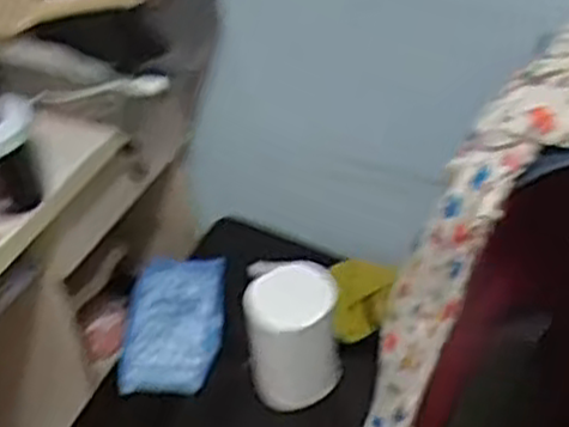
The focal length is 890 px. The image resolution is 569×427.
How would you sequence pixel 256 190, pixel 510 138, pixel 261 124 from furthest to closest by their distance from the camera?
pixel 256 190, pixel 261 124, pixel 510 138

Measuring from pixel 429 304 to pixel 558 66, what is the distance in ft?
0.677

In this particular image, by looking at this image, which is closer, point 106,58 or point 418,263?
point 418,263

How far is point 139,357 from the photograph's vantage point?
3.667 ft

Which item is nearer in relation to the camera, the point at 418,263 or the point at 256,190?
the point at 418,263

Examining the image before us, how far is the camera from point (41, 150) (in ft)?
3.234

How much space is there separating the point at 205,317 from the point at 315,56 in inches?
14.41

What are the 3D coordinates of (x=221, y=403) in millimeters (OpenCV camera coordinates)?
(-76, 227, 1067)

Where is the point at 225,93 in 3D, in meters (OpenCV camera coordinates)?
(-0.088, -0.180, 1.321)

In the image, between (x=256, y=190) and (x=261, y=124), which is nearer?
(x=261, y=124)

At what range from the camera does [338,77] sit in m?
1.166

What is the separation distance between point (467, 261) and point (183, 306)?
58.0cm

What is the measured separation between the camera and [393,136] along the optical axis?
133.1cm

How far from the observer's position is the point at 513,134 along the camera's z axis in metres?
0.603

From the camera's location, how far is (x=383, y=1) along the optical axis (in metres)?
0.914

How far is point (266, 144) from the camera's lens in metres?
1.373

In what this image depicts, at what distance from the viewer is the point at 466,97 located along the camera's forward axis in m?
1.204

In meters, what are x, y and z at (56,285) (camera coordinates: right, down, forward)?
(-0.266, 0.084, 1.037)

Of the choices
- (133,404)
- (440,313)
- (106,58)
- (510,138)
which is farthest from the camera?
(133,404)

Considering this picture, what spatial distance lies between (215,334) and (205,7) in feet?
1.408

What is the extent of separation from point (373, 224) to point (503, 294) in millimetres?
709

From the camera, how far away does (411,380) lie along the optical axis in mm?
732

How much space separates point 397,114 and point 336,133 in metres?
0.117
